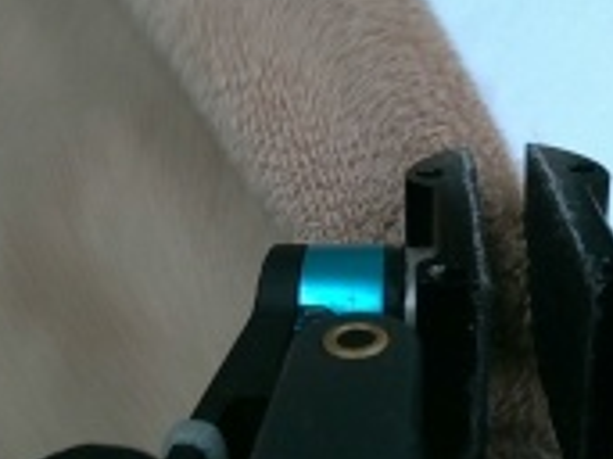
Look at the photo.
[request] depth from camera for the spot at (521, 87)
A: 310 millimetres
B: 178 millimetres
[reply] A
[request] If I drew a straight line from the spot at (424, 48) to the spot at (435, 320), how long would it be?
A: 77 millimetres
B: 167 millimetres
C: 52 millimetres
D: 113 millimetres
[reply] A
[request] Estimate, in the real 3D scene, the distance from the spot at (249, 374) to the spot at (596, 134).
A: 255 millimetres
B: 123 millimetres
C: 528 millimetres
D: 1093 millimetres
[reply] A
